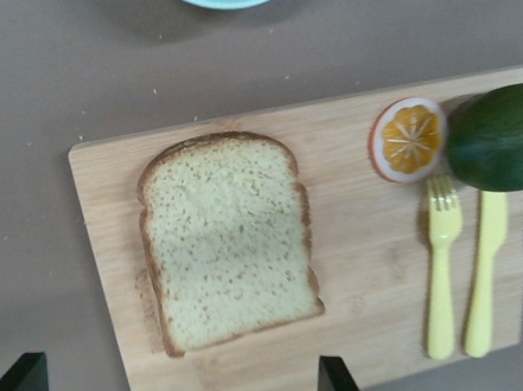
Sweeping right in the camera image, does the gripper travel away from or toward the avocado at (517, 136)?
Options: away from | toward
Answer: toward
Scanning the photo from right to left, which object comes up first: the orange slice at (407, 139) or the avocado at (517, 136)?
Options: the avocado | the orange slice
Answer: the avocado
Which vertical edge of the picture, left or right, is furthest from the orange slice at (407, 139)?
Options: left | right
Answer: left
